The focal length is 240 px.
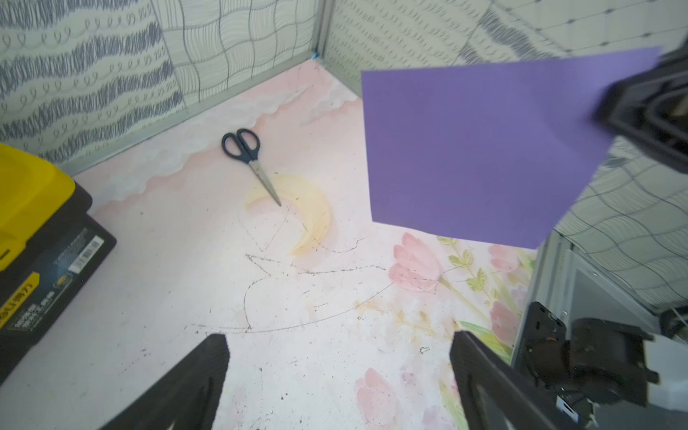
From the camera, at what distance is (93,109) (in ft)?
1.236

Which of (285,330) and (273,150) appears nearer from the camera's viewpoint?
(285,330)

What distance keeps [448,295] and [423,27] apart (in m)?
0.511

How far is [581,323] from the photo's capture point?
13.79 inches

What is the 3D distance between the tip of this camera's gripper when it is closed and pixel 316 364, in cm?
27.9

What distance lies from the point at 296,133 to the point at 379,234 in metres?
0.247

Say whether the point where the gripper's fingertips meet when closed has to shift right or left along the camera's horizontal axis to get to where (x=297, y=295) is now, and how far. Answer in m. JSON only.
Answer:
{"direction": "left", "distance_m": 0.063}

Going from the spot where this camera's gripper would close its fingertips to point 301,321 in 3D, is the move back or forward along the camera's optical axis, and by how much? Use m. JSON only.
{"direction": "forward", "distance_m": 0.252}

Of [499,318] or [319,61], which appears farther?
[319,61]

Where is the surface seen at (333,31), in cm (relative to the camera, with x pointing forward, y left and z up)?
(65.6, 1.7, 45.3)

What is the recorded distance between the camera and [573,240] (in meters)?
0.562

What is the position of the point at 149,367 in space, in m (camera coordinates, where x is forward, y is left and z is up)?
(0.284, 0.224, -0.174)

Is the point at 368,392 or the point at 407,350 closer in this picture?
the point at 368,392

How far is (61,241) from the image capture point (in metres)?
0.270

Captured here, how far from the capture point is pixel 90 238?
301mm

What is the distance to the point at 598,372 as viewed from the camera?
299mm

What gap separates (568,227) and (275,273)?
0.654 meters

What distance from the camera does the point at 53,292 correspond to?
10.77 inches

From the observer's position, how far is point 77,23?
0.993 feet

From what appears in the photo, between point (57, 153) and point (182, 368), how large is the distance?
48.1 cm

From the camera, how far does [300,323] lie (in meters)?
0.345

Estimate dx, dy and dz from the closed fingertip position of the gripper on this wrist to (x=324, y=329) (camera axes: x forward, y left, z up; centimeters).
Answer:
(25.5, 2.1, -11.3)

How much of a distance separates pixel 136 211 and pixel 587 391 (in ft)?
2.130

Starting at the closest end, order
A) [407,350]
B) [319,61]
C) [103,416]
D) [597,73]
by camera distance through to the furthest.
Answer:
[597,73] → [103,416] → [407,350] → [319,61]

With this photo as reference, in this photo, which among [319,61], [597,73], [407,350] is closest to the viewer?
[597,73]

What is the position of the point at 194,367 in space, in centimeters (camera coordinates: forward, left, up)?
(7.6, 4.5, -4.6)

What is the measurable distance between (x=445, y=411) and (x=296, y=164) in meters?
0.436
